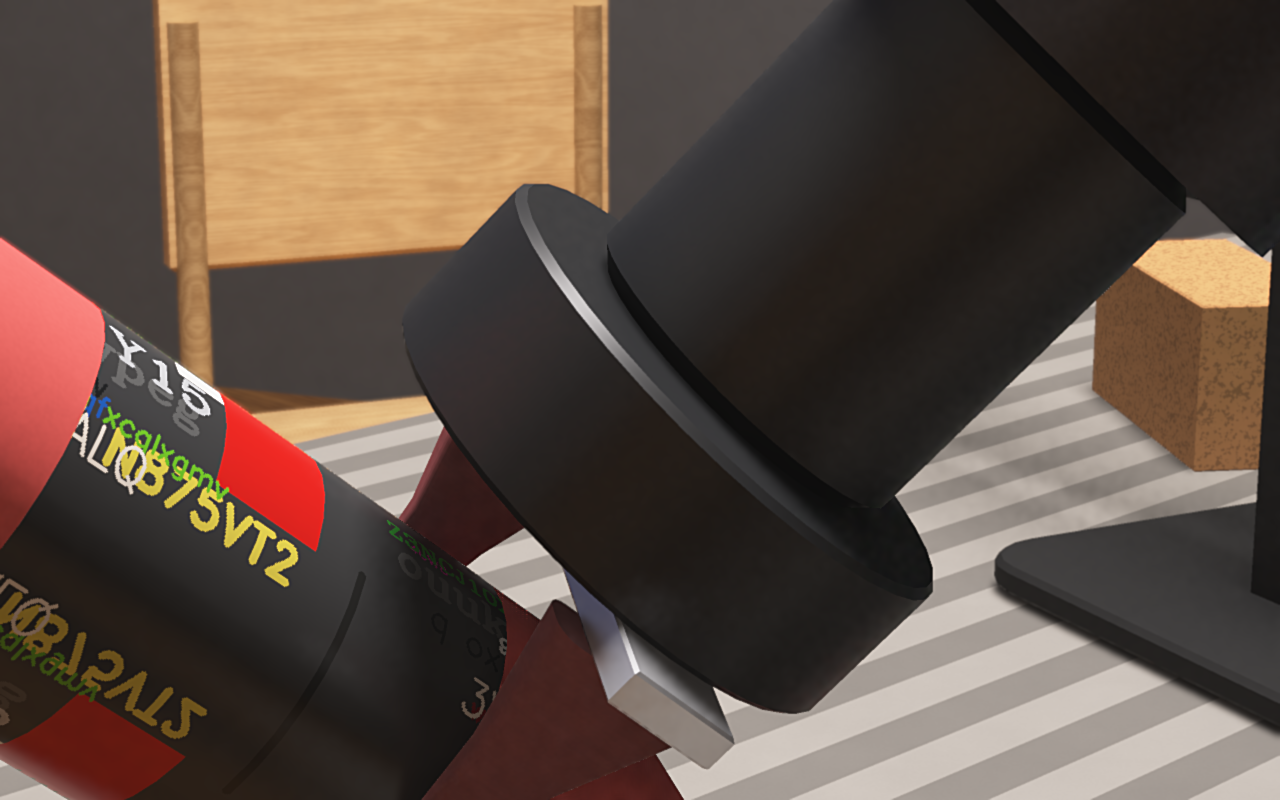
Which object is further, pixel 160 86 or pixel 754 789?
pixel 160 86

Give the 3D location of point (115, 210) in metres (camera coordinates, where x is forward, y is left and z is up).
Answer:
(4.387, 0.880, 0.318)

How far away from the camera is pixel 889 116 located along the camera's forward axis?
13.56 inches

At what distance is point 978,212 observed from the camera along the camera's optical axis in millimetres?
343

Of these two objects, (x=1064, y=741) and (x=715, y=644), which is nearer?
(x=715, y=644)

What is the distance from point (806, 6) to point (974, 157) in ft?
11.739

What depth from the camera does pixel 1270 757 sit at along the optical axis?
2.419 feet

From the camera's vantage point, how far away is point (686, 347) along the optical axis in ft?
1.157

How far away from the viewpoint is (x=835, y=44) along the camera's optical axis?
13.93 inches

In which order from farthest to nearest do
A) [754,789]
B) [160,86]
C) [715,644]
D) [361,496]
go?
[160,86]
[754,789]
[361,496]
[715,644]

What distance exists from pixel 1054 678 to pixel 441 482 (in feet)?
1.390

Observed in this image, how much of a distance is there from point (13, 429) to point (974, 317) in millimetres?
127

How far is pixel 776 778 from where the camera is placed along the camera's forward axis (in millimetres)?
722

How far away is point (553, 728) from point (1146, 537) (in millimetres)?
575

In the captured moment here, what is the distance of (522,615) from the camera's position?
0.395m

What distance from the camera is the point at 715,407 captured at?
1.163 feet

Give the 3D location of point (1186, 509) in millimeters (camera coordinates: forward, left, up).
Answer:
(974, -204, -41)
